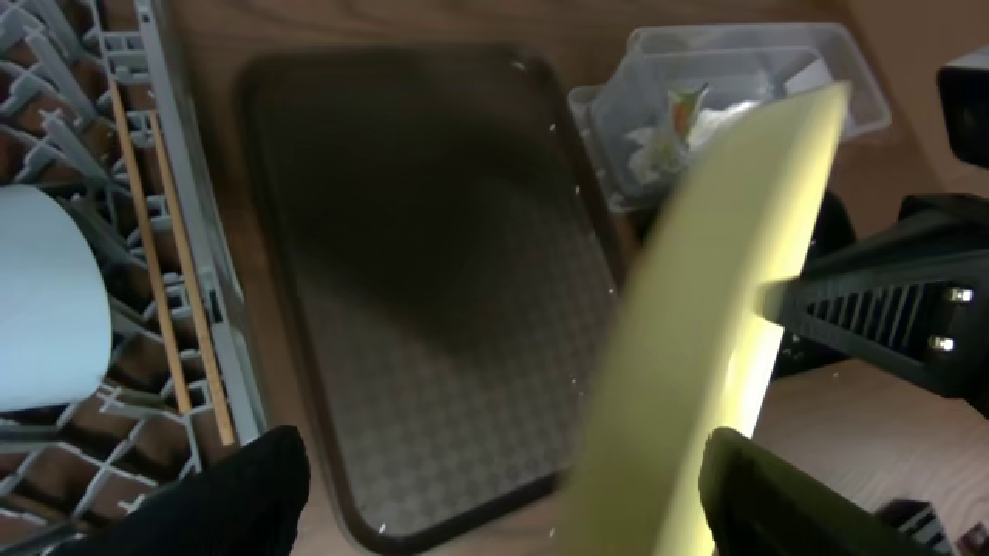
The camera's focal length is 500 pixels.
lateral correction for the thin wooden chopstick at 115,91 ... Left by 268 mm.
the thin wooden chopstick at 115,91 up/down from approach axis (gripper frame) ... Up by 36 mm.
